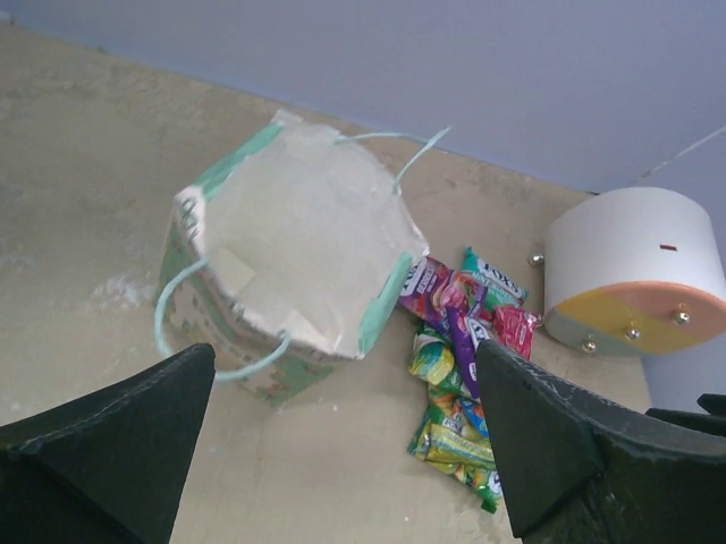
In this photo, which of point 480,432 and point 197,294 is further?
point 480,432

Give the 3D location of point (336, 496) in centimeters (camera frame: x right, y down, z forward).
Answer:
(-3.9, 26.5, 52.6)

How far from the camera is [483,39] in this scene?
0.637 meters

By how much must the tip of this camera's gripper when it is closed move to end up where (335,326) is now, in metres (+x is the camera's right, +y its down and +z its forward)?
(-0.016, 0.012, 0.171)

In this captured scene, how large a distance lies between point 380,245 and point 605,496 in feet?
1.037

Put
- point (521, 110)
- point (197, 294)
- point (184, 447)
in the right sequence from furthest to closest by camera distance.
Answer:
point (521, 110) > point (197, 294) > point (184, 447)

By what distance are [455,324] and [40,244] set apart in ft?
1.661

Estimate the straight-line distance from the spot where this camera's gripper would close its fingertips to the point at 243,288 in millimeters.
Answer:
165

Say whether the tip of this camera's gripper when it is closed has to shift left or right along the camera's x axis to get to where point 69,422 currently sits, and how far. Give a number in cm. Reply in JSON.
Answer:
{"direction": "left", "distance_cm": 4.7}

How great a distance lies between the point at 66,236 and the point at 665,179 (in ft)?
3.483

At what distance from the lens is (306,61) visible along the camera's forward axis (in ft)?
2.166

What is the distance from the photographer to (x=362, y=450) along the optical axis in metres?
0.560

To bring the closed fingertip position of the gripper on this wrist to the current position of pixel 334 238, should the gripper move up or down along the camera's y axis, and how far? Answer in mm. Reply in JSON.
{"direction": "up", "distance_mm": 55}

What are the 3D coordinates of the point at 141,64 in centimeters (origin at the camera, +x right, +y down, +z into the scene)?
(-32.9, -30.6, 63.1)

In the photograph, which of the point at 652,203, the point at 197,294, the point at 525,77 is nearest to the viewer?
the point at 197,294

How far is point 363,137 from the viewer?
751mm

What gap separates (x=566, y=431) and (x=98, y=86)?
2.322 feet

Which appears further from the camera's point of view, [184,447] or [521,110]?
[521,110]

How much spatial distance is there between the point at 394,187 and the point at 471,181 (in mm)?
464

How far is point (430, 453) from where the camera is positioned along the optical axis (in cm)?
54.8

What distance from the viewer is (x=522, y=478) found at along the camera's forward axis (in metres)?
0.107

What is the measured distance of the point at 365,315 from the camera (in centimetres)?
34.3

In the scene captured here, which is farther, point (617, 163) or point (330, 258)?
point (617, 163)

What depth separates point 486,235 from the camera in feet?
2.595

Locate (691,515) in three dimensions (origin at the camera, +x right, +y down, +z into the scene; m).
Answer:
(0.041, 0.030, 0.055)

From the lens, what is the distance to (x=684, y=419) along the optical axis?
0.354 metres

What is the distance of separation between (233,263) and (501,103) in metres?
0.621
